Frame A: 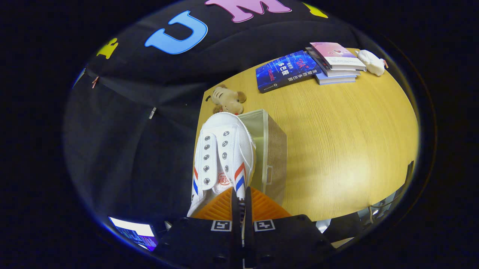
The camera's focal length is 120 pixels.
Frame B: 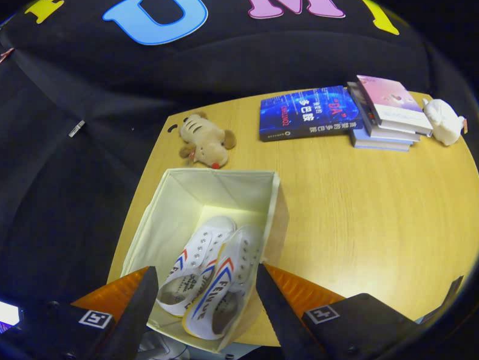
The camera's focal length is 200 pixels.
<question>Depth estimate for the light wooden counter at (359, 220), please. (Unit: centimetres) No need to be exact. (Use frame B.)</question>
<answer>Its depth is about 34 cm.</answer>
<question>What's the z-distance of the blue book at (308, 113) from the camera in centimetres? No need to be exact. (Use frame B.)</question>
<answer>The camera is 47 cm from the blue book at (308, 113).</answer>
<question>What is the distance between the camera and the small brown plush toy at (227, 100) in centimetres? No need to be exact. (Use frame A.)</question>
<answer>That's 50 cm.</answer>
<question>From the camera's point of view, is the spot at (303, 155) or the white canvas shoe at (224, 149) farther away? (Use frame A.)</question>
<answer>Looks like the spot at (303, 155).</answer>
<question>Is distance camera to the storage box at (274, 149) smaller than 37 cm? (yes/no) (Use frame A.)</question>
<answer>yes</answer>
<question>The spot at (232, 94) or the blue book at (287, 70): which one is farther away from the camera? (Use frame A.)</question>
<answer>That would be the spot at (232, 94).</answer>
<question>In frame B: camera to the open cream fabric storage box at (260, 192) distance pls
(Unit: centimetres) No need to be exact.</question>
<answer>Somewhere near 32 cm.</answer>
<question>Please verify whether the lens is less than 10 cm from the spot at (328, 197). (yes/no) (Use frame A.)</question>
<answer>no</answer>
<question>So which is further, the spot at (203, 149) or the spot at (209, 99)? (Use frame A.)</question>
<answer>I think the spot at (209, 99).</answer>
